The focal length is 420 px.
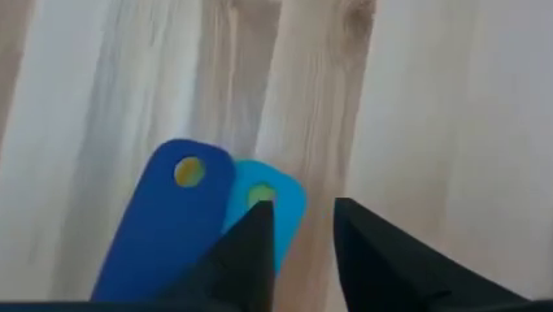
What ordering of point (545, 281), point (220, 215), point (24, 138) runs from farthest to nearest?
point (24, 138) → point (545, 281) → point (220, 215)

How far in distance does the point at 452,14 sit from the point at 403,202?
0.286 ft

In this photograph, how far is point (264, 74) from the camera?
7.66 inches

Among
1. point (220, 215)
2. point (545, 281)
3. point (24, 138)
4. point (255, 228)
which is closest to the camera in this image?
point (255, 228)

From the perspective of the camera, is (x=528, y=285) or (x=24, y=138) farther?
(x=24, y=138)

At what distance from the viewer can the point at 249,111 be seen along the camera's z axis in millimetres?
194

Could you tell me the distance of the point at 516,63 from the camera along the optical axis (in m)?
0.19

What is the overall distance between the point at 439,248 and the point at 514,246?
31 mm

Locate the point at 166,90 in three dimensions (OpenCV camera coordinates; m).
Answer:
(-0.052, -0.031, 0.198)

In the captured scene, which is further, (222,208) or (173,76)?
(173,76)

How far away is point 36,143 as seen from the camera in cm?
20.1

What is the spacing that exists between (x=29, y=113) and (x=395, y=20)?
18.1 cm

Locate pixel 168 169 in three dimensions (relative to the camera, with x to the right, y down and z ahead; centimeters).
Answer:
(-3.5, 0.4, 13.3)

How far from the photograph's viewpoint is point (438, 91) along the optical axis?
0.616 ft

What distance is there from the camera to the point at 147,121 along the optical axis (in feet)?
0.65

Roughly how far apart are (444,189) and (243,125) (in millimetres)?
93

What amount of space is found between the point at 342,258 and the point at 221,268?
0.04 meters

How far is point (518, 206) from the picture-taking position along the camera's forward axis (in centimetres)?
18.1

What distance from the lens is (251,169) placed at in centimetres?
13.7

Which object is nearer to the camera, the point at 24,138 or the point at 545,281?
the point at 545,281

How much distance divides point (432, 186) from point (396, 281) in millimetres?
127

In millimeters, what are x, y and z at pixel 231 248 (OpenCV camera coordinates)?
(-8, 17, 76)

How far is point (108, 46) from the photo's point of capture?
7.95 inches
